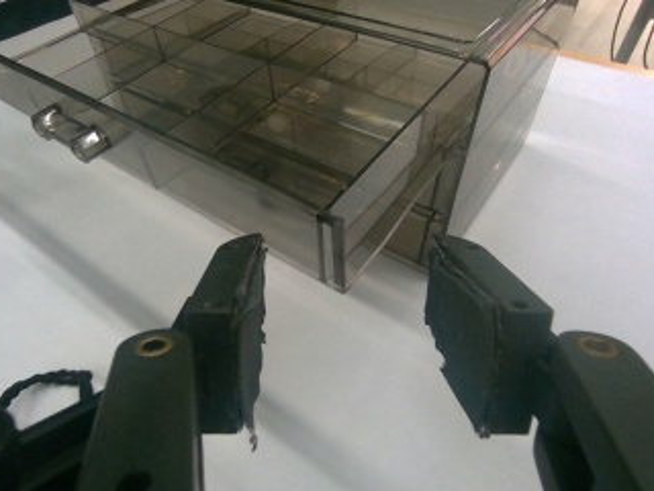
Camera-to-point (133, 264) range?
(A) 82cm
(B) 22cm
(C) 43cm
(D) 12cm
B
Camera-to-point (276, 203) range?
(A) 10cm
(B) 5cm
(C) 2cm
A
Camera-to-point (289, 461) range?
(A) 9cm
(B) 16cm
(C) 27cm
B
Camera-to-point (344, 444) range?
(A) 16cm
(B) 26cm
A
Camera-to-point (101, 31) range?
(A) 45cm
(B) 24cm
B
Camera-to-point (395, 459) range?
(A) 22cm
(B) 11cm
(C) 16cm
(D) 8cm
C
How far away from the viewer does point (383, 449) sit?
(A) 6cm
(B) 3cm
(C) 10cm
(D) 16cm
D
